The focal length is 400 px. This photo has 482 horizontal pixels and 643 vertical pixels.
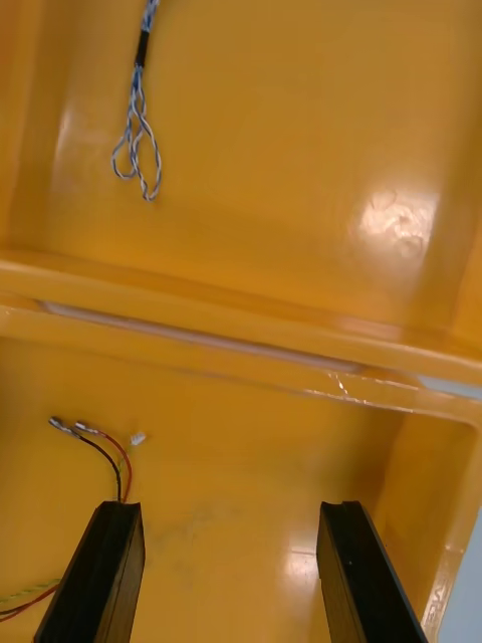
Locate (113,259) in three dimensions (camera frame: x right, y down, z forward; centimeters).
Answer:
(-7.4, -3.9, 24.9)

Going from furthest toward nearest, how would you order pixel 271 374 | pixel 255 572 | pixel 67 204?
pixel 255 572, pixel 67 204, pixel 271 374

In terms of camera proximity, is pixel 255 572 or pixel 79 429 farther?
pixel 255 572

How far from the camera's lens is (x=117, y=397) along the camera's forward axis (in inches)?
10.35

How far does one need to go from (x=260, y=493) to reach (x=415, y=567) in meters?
0.108

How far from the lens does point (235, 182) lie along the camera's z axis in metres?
0.250

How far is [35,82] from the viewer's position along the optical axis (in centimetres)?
22.8

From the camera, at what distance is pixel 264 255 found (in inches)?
10.21

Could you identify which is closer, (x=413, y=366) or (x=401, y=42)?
(x=413, y=366)

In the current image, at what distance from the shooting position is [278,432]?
0.281m

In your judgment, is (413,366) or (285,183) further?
(285,183)

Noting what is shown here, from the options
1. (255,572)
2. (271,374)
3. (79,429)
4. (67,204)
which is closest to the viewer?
(271,374)

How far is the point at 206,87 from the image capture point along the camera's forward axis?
0.239 m

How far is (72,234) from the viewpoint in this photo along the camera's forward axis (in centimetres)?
24.4

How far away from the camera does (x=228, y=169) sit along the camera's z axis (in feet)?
0.814

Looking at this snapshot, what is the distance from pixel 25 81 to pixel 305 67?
6.58 inches

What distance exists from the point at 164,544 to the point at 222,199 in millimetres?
243

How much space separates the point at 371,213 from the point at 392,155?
0.131 ft

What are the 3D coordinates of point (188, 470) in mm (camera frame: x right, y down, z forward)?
(-31, 105, 277)

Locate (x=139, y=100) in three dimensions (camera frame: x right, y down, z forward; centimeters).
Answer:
(-5.6, -13.2, 23.5)

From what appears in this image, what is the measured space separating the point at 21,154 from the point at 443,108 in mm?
269

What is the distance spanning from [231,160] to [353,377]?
15.0cm

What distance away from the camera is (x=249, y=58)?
0.786ft
